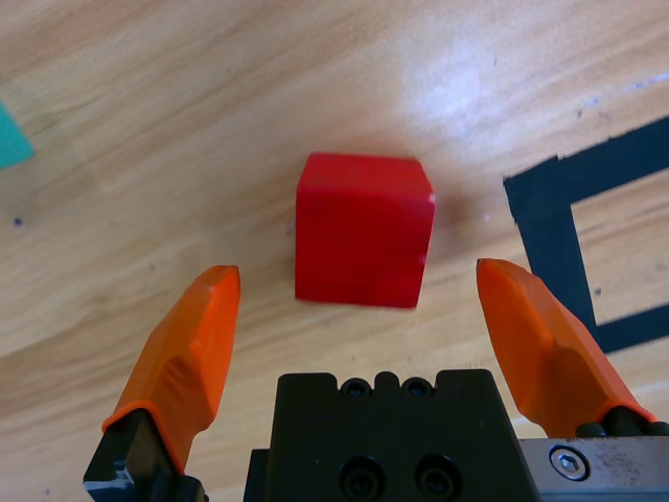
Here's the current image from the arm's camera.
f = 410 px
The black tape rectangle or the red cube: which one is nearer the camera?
the red cube
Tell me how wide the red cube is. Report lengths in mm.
40 mm
